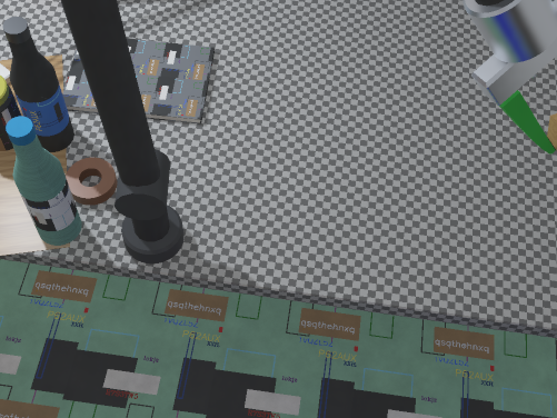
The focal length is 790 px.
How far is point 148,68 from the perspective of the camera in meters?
1.259

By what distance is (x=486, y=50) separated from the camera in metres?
1.323

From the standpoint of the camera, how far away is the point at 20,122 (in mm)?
924

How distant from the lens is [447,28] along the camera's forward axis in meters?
1.346

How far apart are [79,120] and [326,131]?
1.236 ft

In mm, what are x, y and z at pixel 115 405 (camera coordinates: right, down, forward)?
(-397, 478, 1933)

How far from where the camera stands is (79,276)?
211.0cm

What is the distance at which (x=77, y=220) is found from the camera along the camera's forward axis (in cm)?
109.3

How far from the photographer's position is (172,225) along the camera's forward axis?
1.087 metres

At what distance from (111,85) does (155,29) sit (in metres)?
0.551

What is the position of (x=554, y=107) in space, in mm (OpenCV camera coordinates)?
(443, -163, 1265)

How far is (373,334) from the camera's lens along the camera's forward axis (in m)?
2.051

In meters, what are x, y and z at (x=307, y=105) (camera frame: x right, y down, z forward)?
(0.046, -0.163, 1.249)

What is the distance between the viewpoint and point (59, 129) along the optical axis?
3.770 feet
